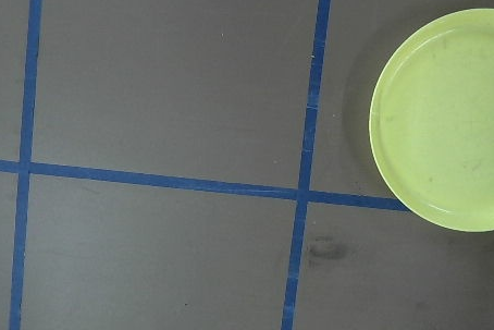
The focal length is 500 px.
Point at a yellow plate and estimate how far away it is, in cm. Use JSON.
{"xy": [480, 119], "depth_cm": 43.3}
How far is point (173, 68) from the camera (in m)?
0.430
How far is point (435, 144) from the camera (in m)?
0.434
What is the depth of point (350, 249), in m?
0.447
